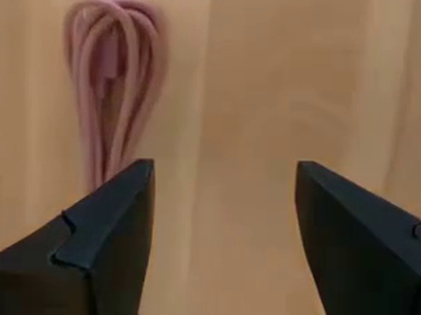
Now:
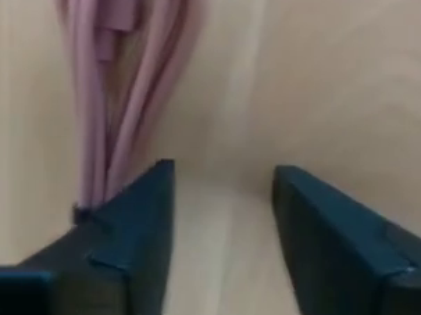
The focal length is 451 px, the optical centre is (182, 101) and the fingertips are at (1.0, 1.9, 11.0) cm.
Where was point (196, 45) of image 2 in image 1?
[163, 85]
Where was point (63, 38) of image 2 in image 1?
[71, 84]
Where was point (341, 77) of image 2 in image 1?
[263, 100]
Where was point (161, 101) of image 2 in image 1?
[140, 125]
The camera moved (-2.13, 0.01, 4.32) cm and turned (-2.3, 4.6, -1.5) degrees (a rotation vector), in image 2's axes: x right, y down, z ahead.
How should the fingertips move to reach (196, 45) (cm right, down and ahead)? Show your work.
Match in image 1: (163, 85)
Lens distortion: small
With the camera's turn undone = (163, 85) rotated by (2.3, -4.6, 1.5) degrees = (127, 66)
Shift in x = 127 - 196 = -69 px
Pixels from centre = 127 - 182 = -55 px
Depth = (focal length * move right - pixels from centre * move ahead) / shift = (451 * (-2.13) - (-55) * 4.32) / (-69) = (-960.63 - (-237.6)) / (-69) = -723.03 / (-69) = 10.5 cm
Right of the camera = (x - centre x) * depth / focal length = (196 - 182) * 10.5 / 451 = 0.3 cm
Down from the camera = (y - centre y) * depth / focal length = (45 - 101) * 10.5 / 451 = -1.3 cm
From the fingertips = (right, down, depth) - fingertips = (0.3, -1.3, 10.5) - (1.0, 1.9, 11.0) = (-0.7, -3.2, -0.5) cm
Between the fingers? no
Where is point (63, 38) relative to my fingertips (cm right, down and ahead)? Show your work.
Match in image 1: (71, 84)
Lens distortion: small
With the camera's turn undone = (71, 84) rotated by (2.3, -4.6, 1.5) degrees = (32, 62)
Shift in x = 32 - 63 = -31 px
Pixels from centre = 32 - 182 = -150 px
Depth = (focal length * move right - pixels from centre * move ahead) / shift = (451 * (-2.13) - (-150) * 4.32) / (-31) = (-960.63 - (-648)) / (-31) = -312.63 / (-31) = 10.1 cm
Right of the camera = (x - centre x) * depth / focal length = (63 - 182) * 10.1 / 451 = -2.7 cm
Down from the camera = (y - centre y) * depth / focal length = (38 - 101) * 10.1 / 451 = -1.4 cm
From the fingertips = (right, down, depth) - fingertips = (-2.7, -1.4, 10.1) - (1.0, 1.9, 11.0) = (-3.7, -3.3, -0.9) cm
Between the fingers? no
